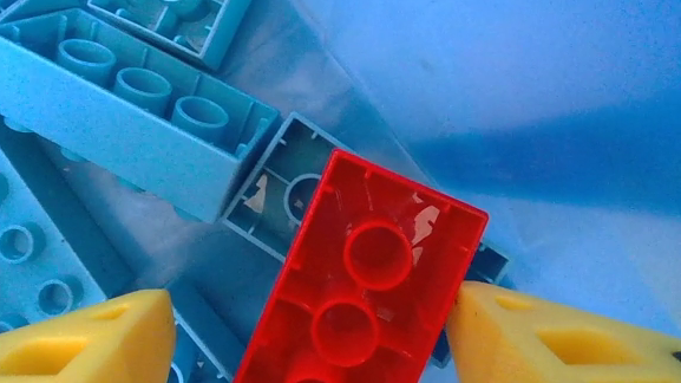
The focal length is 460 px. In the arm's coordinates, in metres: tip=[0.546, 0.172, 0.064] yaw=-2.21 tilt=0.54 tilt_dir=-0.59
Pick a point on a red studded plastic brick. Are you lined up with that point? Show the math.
Red studded plastic brick: at (357, 274)
Spot straight below the gripper: (310, 307)
Gap right in the picture ≈ 0.008 m
Gap up in the picture ≈ 0.009 m
Picture right, in the arm's axes = (cos(yaw), sin(yaw)) = (cos(-2.21), sin(-2.21)) = (-0.597, -0.803)
Picture up, in the arm's axes = (-sin(yaw), cos(yaw)) = (0.803, -0.597)
Move = gap right × picture right + gap up × picture up = 0.008 × (-0.597, -0.803) + 0.009 × (0.803, -0.597) = (0.002, -0.012) m
Target = tip + move = (0.546, 0.172) + (0.002, -0.012) = (0.548, 0.160) m
Length of the move = √(0.002² + (-0.012)²) = 0.012 m
Lined up (within 0.02 m)? 0.012 < 0.02, so yes
